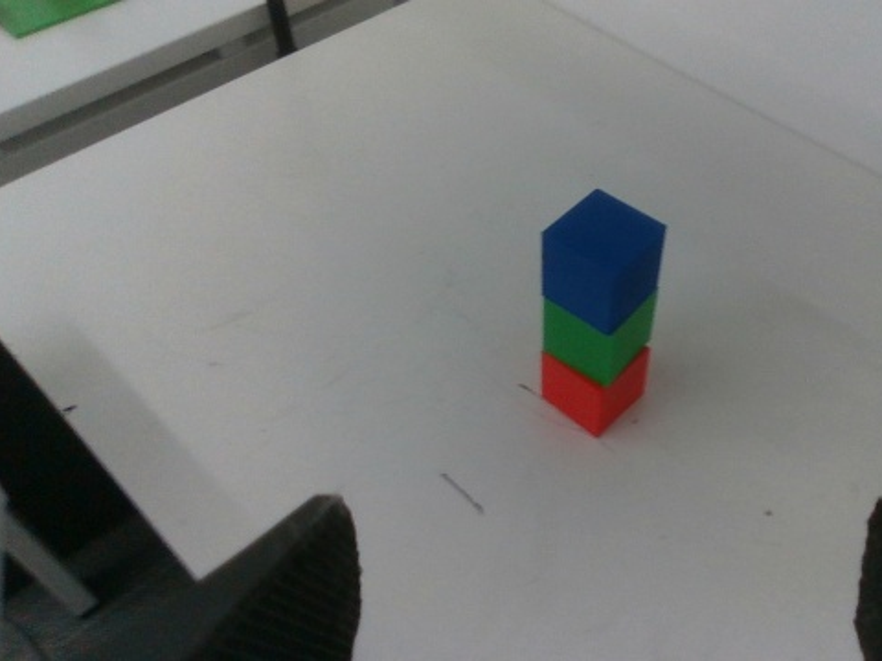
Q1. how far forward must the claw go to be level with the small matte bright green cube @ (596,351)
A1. approx. 14.1 in

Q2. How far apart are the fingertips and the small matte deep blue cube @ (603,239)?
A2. approx. 13.5 in

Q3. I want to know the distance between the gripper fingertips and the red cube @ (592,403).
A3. approx. 16.0 in

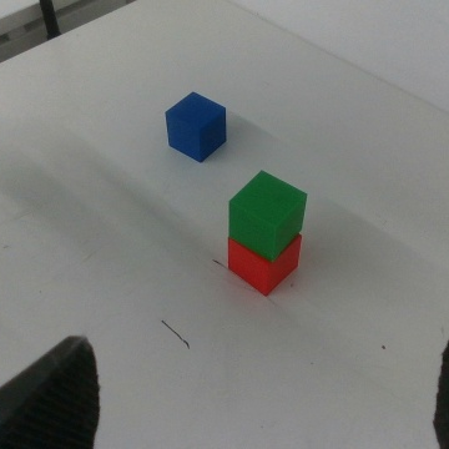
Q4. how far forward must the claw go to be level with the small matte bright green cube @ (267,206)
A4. approx. 14.2 in

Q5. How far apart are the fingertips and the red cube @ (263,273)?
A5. approx. 16.0 in

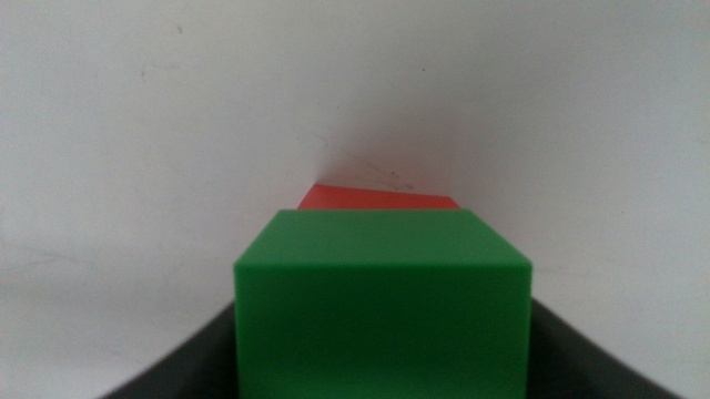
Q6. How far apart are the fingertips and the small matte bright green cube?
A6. approx. 1.4 in

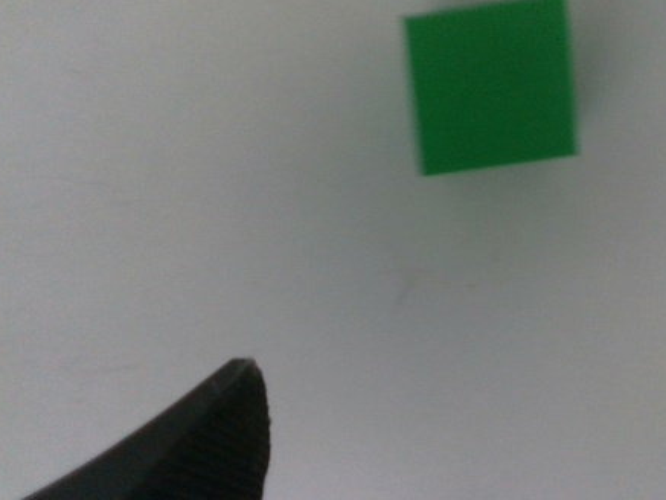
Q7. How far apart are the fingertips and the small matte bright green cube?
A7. approx. 4.7 in

